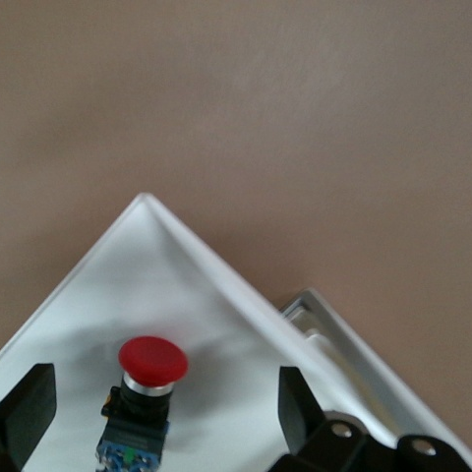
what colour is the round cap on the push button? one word Red
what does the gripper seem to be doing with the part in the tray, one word Picking
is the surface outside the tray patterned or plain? It looks plain, with no obvious pattern.
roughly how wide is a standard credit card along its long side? It's about 8.6 cm along its long side.
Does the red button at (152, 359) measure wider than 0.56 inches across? Yes
